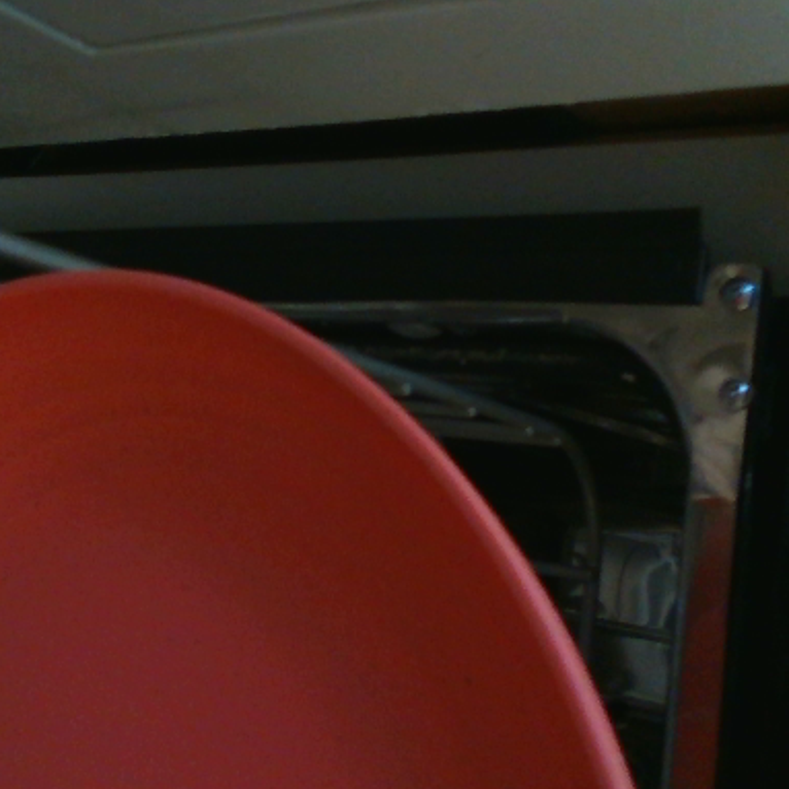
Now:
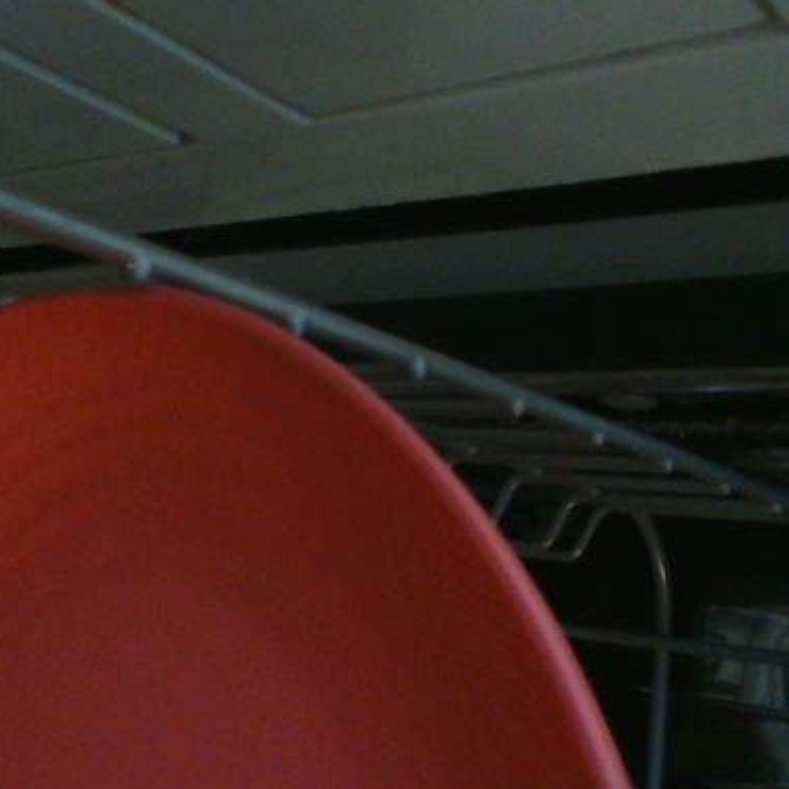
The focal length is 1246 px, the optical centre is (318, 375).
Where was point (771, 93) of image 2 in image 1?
[499, 49]
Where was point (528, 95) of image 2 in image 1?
[287, 39]
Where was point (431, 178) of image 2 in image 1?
[225, 111]
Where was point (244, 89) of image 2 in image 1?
[22, 18]
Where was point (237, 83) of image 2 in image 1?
[14, 12]
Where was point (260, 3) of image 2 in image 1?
out of view
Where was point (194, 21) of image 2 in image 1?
out of view
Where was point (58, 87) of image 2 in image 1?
out of view
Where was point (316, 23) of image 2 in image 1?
out of view
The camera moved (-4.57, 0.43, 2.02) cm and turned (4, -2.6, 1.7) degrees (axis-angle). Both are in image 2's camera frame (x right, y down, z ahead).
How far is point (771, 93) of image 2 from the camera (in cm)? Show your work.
Match in image 1: (499, 49)
Lens distortion: small
Corrected for the turn = (499, 49) rotated by (-4, 2.6, -1.7) degrees = (545, 132)
Shift in x = 545 - 771 = -226 px
Pixels from centre = 545 - 318 = 227 px
Depth = (focal length * move right - pixels from centre * move ahead) / shift = (1246 * (-4.57) - 227 * 2.02) / (-226) = (-5694.22 - 458.54) / (-226) = -6152.76 / (-226) = 27.2 cm
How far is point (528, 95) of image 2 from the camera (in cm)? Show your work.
Match in image 1: (287, 39)
Lens distortion: small
Corrected for the turn = (287, 39) rotated by (-4, 2.6, -1.7) degrees = (335, 131)
Shift in x = 335 - 528 = -193 px
Pixels from centre = 335 - 318 = 17 px
Depth = (focal length * move right - pixels from centre * move ahead) / shift = (1246 * (-4.57) - 17 * 2.02) / (-193) = (-5694.22 - 34.34) / (-193) = -5728.56 / (-193) = 29.7 cm
